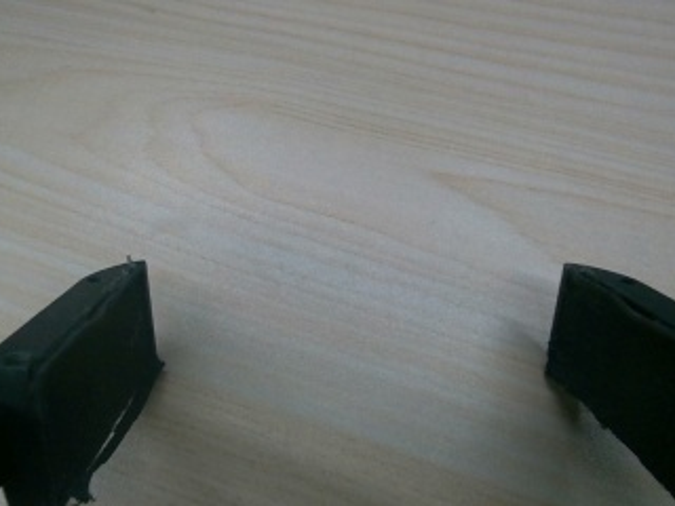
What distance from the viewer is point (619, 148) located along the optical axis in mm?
131

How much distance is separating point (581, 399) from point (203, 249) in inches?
3.34

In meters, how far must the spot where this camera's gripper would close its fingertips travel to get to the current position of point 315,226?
0.017

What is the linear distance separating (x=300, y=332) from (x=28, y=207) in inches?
3.08

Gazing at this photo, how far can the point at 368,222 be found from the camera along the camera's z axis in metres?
0.116

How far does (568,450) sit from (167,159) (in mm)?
116

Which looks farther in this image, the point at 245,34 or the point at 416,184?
the point at 245,34

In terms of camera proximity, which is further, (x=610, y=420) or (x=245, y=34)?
(x=245, y=34)

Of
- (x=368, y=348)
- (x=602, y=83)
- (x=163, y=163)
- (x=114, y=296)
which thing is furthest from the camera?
(x=602, y=83)

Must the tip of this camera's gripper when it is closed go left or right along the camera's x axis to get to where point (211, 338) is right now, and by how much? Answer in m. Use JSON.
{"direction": "left", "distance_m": 0.030}

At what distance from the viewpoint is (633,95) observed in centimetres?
14.2

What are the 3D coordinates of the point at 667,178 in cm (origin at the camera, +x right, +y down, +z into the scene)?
(8.8, -2.0, 12.7)

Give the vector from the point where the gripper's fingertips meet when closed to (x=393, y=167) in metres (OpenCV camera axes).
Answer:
(0.013, -0.032, 0.012)

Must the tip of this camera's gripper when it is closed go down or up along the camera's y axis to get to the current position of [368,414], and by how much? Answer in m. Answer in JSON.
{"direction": "down", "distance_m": 0.024}

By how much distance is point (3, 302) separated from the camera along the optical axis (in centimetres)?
10.1

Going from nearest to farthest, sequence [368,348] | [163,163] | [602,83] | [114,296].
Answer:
[114,296], [368,348], [163,163], [602,83]

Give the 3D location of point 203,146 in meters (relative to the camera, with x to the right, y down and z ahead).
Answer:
(-0.037, -0.030, 0.125)

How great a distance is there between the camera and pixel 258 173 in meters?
0.121

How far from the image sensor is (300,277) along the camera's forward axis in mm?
108

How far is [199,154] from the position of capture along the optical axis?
0.123 metres

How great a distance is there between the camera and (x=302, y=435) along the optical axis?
91mm

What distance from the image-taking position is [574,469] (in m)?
0.091

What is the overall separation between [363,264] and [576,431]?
56 millimetres

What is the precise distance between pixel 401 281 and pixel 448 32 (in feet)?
0.304

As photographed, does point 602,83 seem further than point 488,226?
Yes

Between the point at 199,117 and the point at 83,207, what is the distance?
0.134ft

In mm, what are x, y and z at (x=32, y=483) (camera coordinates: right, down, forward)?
(-39, 30, 56)
